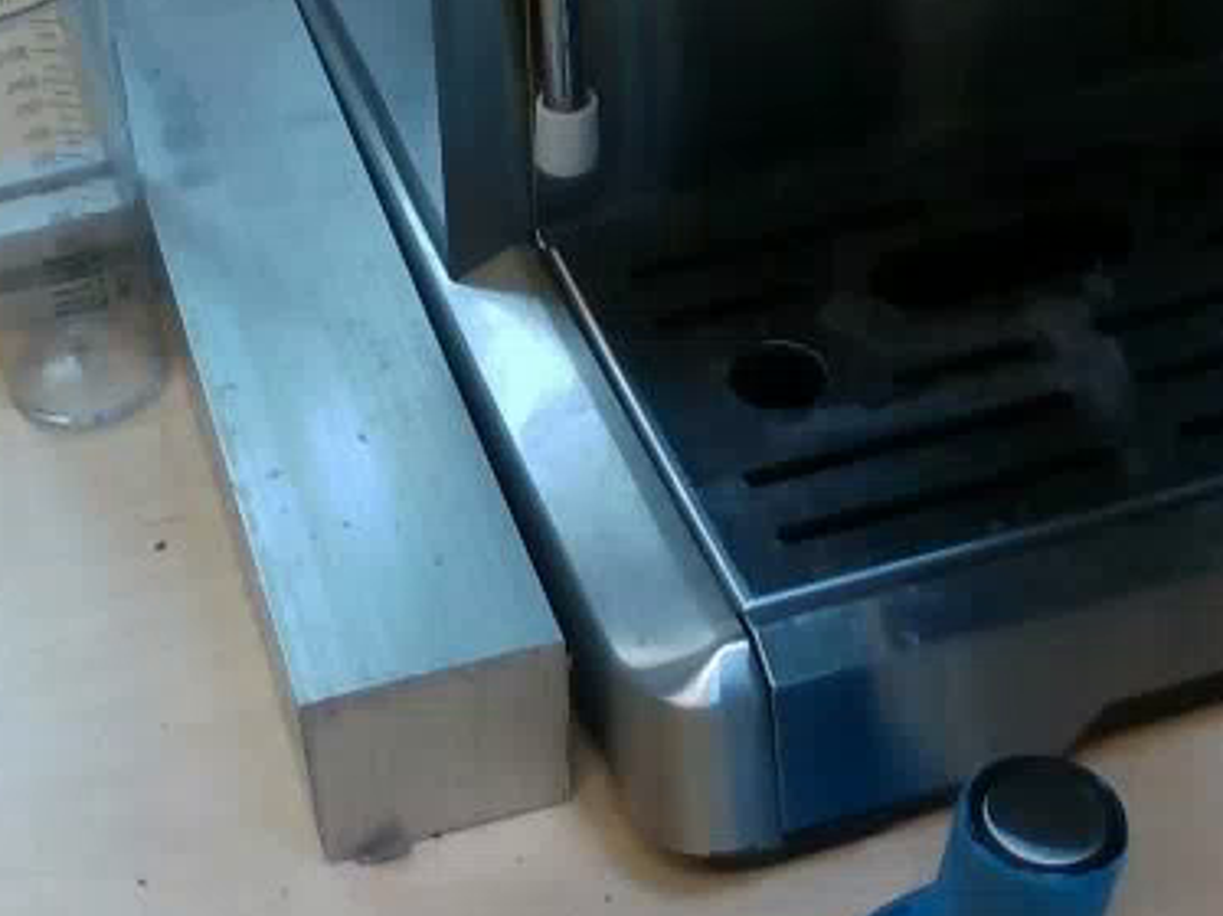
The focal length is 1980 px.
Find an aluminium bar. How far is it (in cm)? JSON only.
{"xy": [331, 456], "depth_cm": 39.7}
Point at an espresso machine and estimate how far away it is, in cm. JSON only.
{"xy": [835, 587], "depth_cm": 35.7}
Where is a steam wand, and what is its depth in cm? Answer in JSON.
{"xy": [554, 31], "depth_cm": 38.3}
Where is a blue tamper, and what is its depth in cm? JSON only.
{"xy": [1008, 888], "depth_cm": 30.3}
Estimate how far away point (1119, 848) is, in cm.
30.2
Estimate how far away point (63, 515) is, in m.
0.468
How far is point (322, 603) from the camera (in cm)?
37.3
